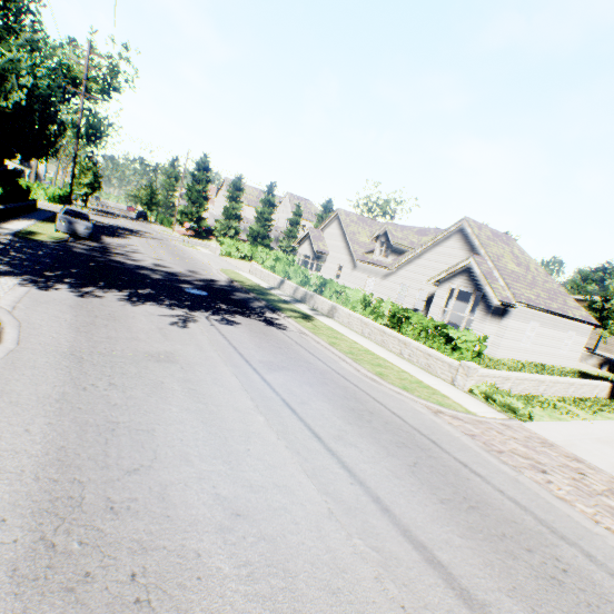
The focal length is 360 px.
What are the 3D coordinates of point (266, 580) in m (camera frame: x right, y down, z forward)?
(-0.39, 2.64, 3.28)

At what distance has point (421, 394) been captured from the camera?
1005cm

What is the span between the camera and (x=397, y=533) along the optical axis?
4.43 meters

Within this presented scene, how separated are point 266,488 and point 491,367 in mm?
16152

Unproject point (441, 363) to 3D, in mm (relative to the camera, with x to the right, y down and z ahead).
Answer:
(4703, 2008, 12615)

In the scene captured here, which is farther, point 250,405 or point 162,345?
point 162,345

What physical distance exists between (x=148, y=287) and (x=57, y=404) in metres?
9.70

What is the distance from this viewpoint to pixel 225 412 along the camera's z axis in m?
6.18

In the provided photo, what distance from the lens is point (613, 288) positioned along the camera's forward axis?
1543 inches

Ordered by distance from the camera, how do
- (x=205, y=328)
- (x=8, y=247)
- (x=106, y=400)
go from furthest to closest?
(x=8, y=247)
(x=205, y=328)
(x=106, y=400)

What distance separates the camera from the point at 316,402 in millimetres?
7701

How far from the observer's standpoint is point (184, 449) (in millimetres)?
4838

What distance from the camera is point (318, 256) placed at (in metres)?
37.6

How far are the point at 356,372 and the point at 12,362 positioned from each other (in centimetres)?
827

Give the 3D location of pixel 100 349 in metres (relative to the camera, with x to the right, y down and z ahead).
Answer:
(-4.34, 0.91, 7.29)

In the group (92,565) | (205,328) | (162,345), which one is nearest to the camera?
(92,565)

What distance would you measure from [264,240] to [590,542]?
57.1 meters

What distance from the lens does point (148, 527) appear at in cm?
346

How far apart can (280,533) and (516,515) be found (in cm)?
405

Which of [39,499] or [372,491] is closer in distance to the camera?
[39,499]

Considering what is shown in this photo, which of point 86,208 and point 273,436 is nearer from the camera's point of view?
point 273,436

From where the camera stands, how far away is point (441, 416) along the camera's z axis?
29.5 feet

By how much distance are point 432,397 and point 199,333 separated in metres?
6.87
